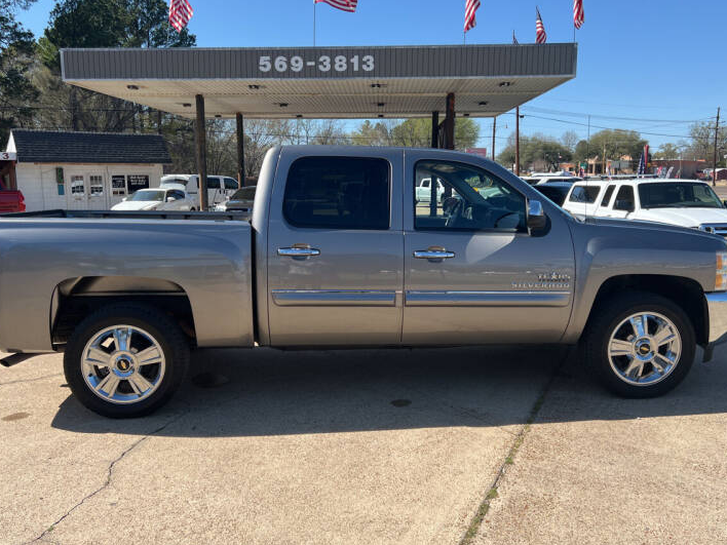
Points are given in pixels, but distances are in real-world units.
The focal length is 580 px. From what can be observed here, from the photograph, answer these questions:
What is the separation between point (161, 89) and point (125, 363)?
15.7 m

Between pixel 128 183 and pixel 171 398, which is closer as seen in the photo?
pixel 171 398

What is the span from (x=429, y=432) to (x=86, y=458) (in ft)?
7.27

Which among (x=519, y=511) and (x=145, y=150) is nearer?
(x=519, y=511)

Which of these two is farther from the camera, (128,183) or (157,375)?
(128,183)

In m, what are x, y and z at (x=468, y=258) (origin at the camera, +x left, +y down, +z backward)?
(-0.77, -0.11, -4.24)

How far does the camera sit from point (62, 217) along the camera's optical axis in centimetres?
463

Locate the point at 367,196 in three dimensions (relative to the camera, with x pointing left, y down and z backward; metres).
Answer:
(-0.03, -0.57, -4.31)

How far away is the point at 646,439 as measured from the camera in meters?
3.89

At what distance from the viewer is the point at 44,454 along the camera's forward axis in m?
3.68

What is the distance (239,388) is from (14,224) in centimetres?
210

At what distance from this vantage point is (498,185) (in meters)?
4.45

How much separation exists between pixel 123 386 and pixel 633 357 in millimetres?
3844

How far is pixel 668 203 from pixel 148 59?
13389mm

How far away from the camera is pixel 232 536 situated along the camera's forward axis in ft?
9.32

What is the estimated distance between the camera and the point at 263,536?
2845 mm

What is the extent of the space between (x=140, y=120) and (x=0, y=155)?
81.6ft

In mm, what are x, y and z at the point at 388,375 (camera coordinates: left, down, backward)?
(-223, 913, -5195)

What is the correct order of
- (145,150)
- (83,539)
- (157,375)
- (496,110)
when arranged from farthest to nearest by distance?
1. (145,150)
2. (496,110)
3. (157,375)
4. (83,539)

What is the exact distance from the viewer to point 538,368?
538 cm

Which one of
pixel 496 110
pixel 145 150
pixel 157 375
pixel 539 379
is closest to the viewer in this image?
pixel 157 375

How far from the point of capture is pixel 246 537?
9.30 ft

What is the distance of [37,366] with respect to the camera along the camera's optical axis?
5.41 metres
